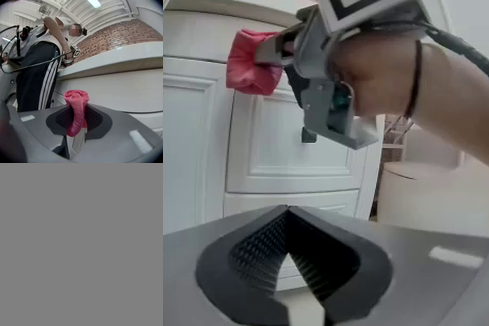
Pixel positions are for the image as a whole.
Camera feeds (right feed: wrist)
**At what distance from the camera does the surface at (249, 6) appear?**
16 cm

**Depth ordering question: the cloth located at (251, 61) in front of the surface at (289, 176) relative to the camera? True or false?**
True

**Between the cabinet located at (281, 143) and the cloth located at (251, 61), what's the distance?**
15 cm

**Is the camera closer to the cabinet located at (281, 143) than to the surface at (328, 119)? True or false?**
False

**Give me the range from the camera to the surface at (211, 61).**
18 cm

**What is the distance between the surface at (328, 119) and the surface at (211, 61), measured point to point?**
22 cm

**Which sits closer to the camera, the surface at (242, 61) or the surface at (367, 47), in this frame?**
The surface at (367, 47)

